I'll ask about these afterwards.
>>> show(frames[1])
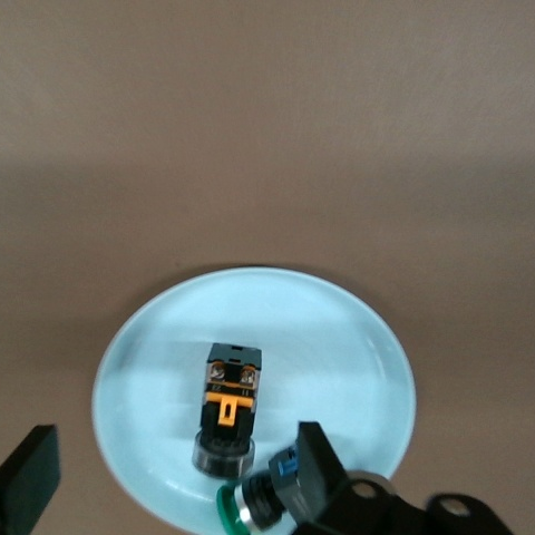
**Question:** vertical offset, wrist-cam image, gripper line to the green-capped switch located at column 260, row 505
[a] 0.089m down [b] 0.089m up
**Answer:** [a] 0.089m down

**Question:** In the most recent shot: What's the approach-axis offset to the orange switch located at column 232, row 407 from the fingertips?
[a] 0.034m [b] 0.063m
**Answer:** [b] 0.063m

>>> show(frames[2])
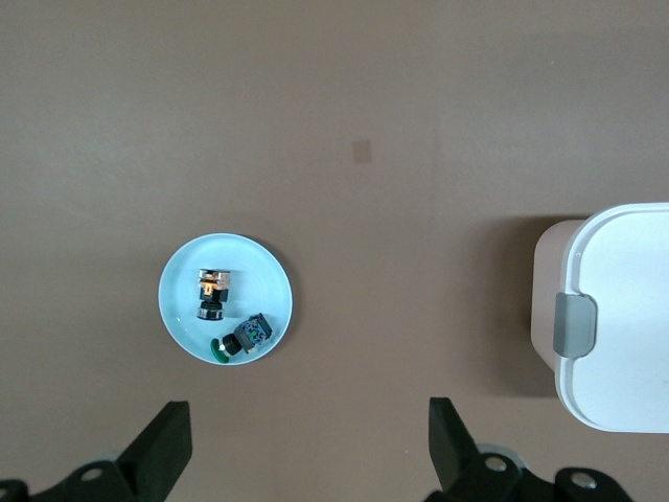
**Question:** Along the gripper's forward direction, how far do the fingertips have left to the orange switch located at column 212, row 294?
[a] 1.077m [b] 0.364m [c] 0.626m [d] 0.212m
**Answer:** [b] 0.364m

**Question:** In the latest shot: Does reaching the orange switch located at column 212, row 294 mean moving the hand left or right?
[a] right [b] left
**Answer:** [b] left

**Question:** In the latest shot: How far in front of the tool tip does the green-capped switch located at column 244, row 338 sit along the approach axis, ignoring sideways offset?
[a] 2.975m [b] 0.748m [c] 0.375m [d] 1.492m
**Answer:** [c] 0.375m

